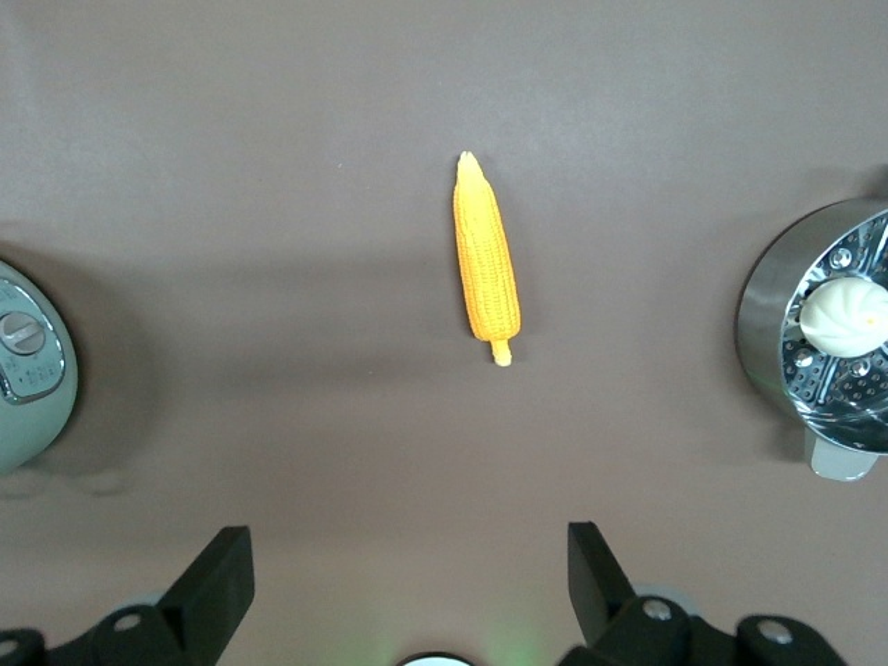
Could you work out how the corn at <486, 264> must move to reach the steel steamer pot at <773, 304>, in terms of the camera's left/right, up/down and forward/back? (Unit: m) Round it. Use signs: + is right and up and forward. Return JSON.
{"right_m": 0.26, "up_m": -0.04, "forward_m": 0.00}
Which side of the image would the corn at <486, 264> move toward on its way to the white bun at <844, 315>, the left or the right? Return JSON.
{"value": "right"}
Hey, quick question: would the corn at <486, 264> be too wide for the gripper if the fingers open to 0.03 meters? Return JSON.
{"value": true}
